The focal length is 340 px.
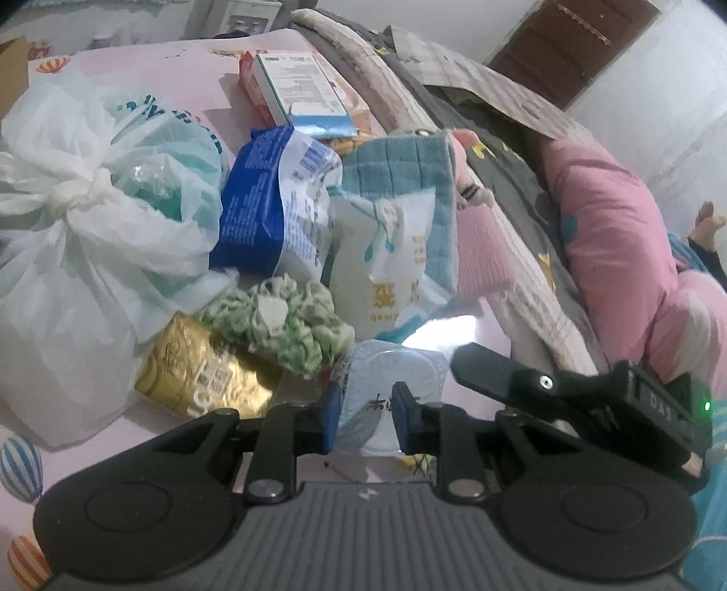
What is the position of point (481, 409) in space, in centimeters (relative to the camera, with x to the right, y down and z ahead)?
(9.9, 8.6, 27.3)

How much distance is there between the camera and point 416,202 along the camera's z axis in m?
0.214

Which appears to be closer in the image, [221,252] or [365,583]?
[365,583]

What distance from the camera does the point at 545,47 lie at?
1.743 meters

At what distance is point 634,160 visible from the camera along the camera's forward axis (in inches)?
66.40

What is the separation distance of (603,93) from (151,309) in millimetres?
2863

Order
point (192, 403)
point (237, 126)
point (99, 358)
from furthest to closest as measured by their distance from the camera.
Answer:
point (237, 126), point (192, 403), point (99, 358)

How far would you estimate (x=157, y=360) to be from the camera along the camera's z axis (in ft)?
0.503

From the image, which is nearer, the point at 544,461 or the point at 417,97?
the point at 544,461

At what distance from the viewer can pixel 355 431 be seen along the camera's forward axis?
148 millimetres

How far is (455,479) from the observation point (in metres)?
0.063

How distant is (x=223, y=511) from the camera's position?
0.166 feet

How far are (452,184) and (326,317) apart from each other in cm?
17.1

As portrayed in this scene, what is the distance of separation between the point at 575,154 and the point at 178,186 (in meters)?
0.675

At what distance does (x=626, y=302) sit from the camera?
1.191 ft

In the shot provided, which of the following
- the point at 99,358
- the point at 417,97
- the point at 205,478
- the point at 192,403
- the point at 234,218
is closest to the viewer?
the point at 205,478

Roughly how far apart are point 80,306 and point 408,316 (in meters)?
0.186

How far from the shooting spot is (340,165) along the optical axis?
24.9 cm

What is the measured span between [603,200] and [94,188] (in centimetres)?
60.1

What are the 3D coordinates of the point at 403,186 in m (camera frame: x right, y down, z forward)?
(0.031, -0.104, 0.272)

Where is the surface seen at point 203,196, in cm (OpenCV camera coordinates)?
(-9.5, -6.6, 17.3)

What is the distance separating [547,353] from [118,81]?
595 mm
